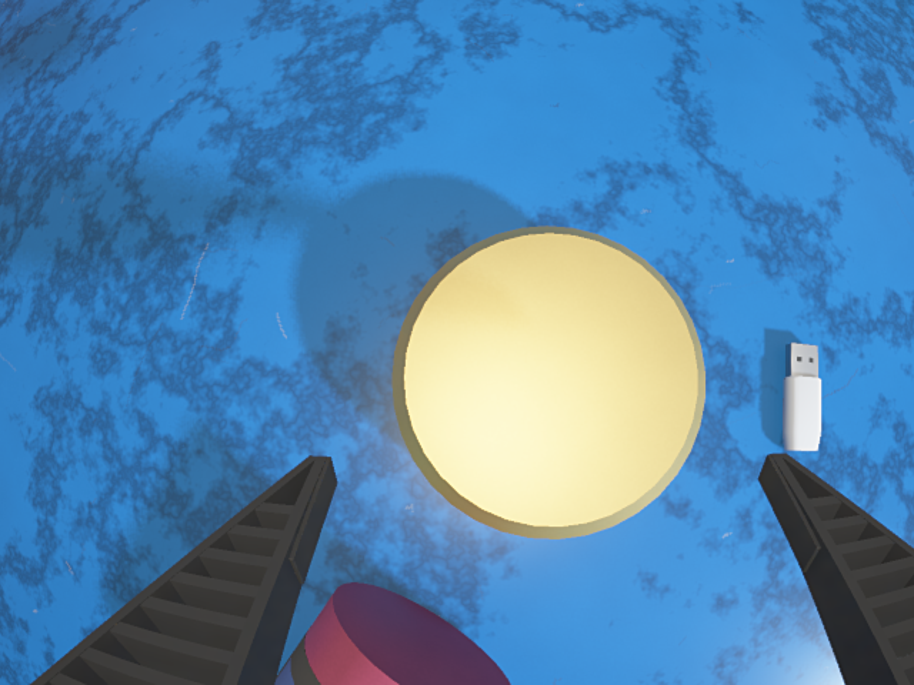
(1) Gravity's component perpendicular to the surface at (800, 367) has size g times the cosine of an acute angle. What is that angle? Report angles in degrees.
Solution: 1°
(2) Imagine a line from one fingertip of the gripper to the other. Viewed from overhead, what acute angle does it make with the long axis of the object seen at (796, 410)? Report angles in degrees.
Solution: 86°
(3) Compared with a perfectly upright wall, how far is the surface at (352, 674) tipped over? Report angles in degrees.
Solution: 64°
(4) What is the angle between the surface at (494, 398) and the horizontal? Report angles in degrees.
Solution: 0°
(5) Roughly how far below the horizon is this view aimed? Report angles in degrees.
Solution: 78°
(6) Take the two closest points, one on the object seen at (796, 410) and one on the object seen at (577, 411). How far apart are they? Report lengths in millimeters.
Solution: 43 mm
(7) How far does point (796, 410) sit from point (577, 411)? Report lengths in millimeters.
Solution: 86 mm
